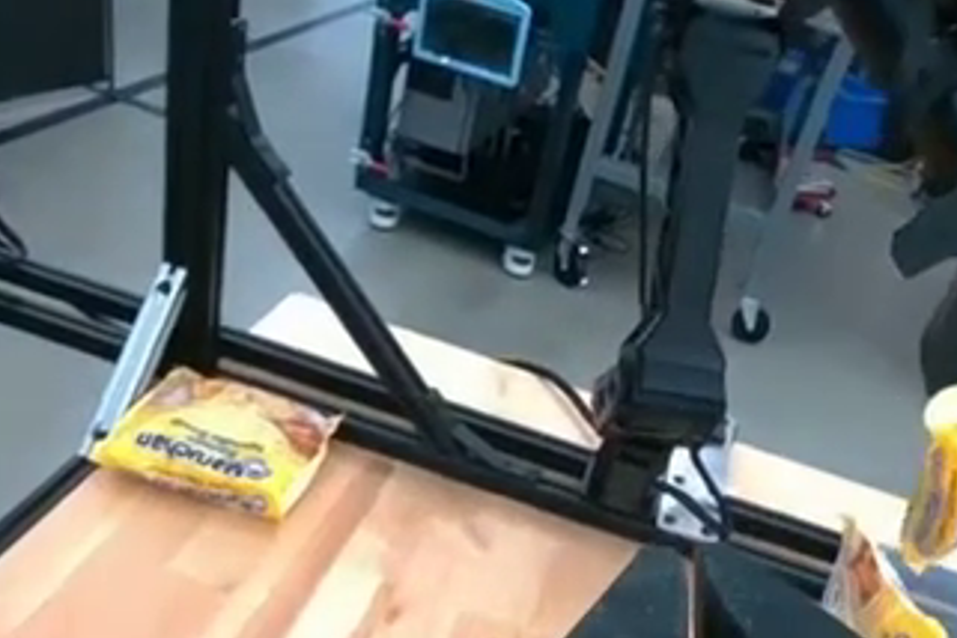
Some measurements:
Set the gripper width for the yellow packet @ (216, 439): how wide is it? ~0.137 m
